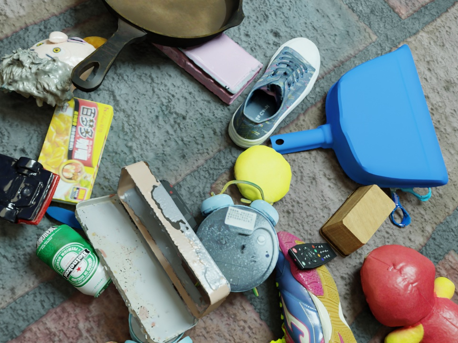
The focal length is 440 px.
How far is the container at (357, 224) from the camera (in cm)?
68.7
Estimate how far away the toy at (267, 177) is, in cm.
67.7
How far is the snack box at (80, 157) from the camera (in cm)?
61.8
